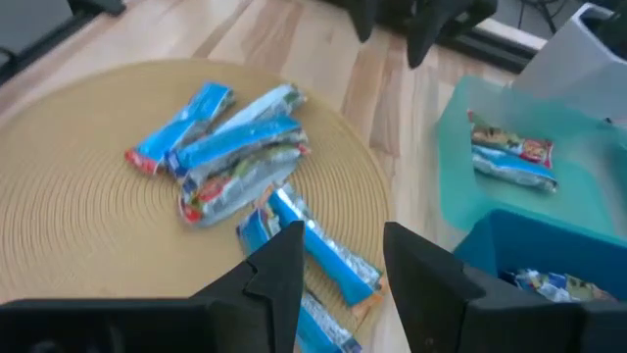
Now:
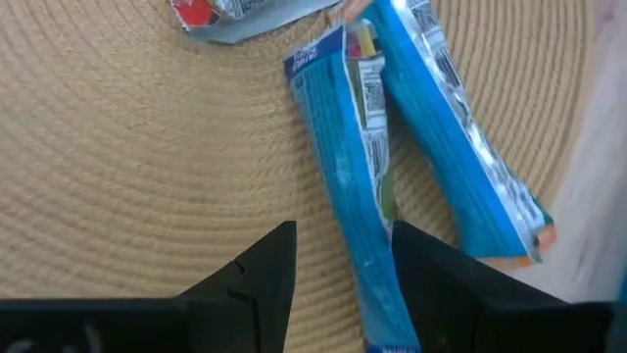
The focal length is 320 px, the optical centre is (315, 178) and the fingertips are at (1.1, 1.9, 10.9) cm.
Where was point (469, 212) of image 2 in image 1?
[338, 278]
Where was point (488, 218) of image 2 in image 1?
[347, 279]
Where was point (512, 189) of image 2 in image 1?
[354, 260]
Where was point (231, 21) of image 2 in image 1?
[209, 216]
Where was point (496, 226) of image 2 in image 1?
[352, 282]
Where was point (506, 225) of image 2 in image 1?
[358, 280]
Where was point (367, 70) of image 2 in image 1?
[272, 222]
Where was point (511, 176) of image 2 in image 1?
[353, 255]
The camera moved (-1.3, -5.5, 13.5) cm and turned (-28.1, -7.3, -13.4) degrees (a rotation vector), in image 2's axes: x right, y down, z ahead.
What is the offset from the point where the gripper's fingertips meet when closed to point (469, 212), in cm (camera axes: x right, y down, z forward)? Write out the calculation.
Match in image 1: (338, 278)
Lens distortion: small
Corrected for the turn = (338, 278) rotated by (28.1, 7.3, 13.4) degrees = (373, 126)
Disparity in x = 373 − 469 = -96 px
Pixels from centre = 373 − 315 = 58 px
Depth = (focal length × move right − pixels from centre × move ahead) / disparity = (320 × (-1.3) − 58 × 13.5) / (-96) = (-416 − 783) / (-96) = -1199 / (-96) = 12.5 cm
Right of the camera = (x − centre x) × depth / focal length = (469 − 315) × 12.5 / 320 = 6.0 cm
Down from the camera = (y − centre y) × depth / focal length = (212 − 178) × 12.5 / 320 = 1.3 cm
Offset = (right, down, depth) − fingertips = (6.0, 1.3, 12.5) − (1.1, 1.9, 10.9) = (4.9, -0.6, 1.6) cm
Would the fingertips close on that exact spot? no
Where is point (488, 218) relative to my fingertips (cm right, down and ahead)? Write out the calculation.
Match in image 1: (347, 279)
Lens distortion: small
Corrected for the turn = (347, 279) rotated by (28.1, 7.3, 13.4) degrees = (382, 129)
Disparity in x = 382 − 488 = -106 px
Pixels from centre = 382 − 315 = 67 px
Depth = (focal length × move right − pixels from centre × move ahead) / disparity = (320 × (-1.3) − 67 × 13.5) / (-106) = (-416 − 904.5) / (-106) = -1320.5 / (-106) = 12.5 cm
Right of the camera = (x − centre x) × depth / focal length = (488 − 315) × 12.5 / 320 = 6.8 cm
Down from the camera = (y − centre y) × depth / focal length = (218 − 178) × 12.5 / 320 = 1.6 cm
Offset = (right, down, depth) − fingertips = (6.8, 1.6, 12.5) − (1.1, 1.9, 10.9) = (5.7, -0.3, 1.6) cm
Would the fingertips close on that exact spot? no
